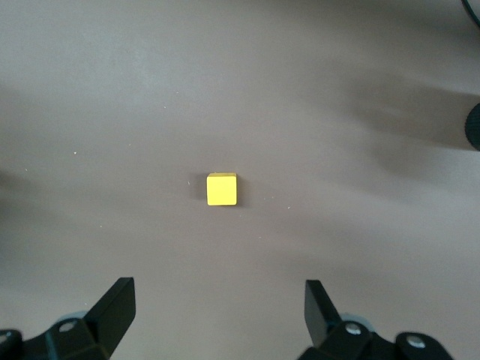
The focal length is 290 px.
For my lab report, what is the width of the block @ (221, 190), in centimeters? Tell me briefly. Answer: A grasp on the block @ (221, 190) requires a jaw opening of about 5.2 cm.
